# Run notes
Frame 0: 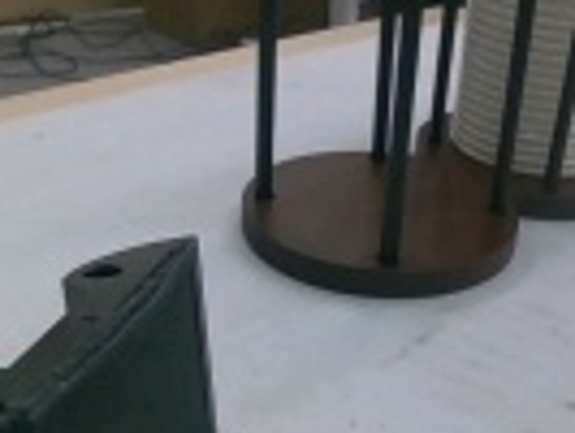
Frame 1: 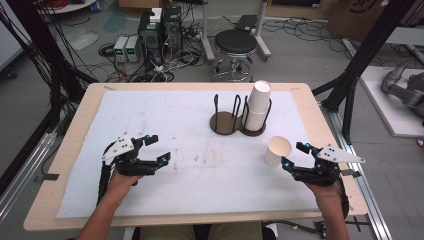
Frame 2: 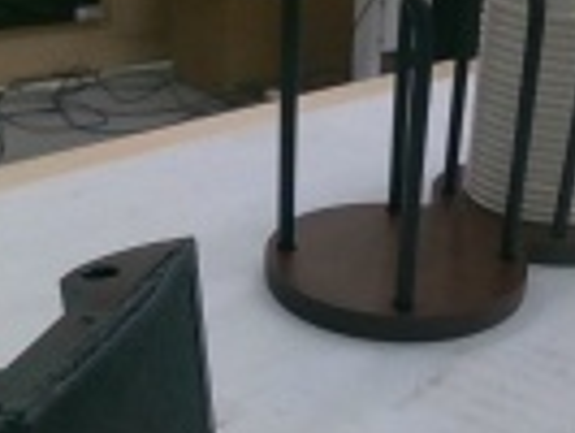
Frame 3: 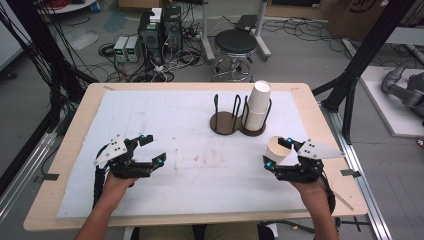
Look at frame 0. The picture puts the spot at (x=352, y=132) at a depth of 47 cm.
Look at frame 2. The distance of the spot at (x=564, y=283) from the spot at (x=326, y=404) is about 14 cm.
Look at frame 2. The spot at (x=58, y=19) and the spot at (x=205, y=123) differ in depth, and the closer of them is the spot at (x=205, y=123).
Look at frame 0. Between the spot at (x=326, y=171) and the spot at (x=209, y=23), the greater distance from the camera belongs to the spot at (x=209, y=23).
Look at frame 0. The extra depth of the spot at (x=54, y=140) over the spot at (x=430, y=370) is 15 cm.
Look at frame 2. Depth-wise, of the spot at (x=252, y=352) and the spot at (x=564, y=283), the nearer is the spot at (x=252, y=352).
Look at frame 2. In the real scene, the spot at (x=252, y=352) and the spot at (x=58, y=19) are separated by 280 cm, point to point.
